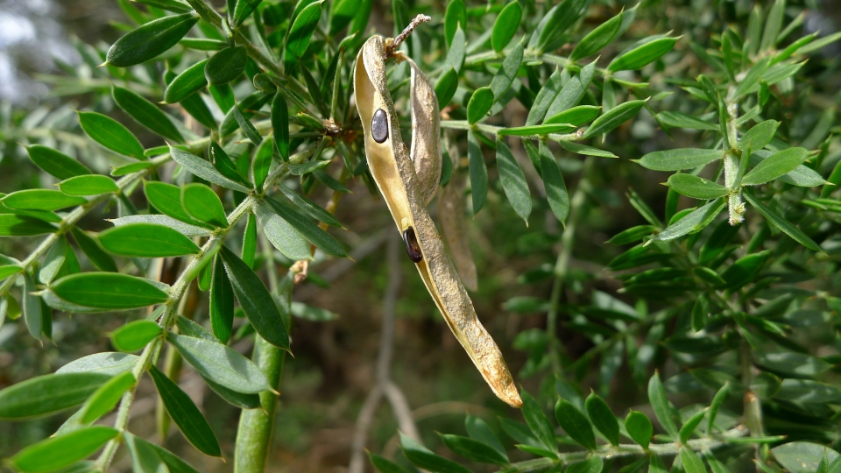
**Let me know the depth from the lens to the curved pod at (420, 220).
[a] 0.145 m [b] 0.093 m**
[b]

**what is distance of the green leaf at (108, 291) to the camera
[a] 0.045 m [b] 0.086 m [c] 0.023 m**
[b]

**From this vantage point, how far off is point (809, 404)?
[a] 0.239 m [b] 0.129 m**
[b]

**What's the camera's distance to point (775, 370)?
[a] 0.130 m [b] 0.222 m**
[a]

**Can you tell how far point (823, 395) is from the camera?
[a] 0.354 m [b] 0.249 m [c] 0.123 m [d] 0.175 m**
[c]

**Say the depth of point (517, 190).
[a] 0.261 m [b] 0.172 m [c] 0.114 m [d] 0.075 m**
[c]

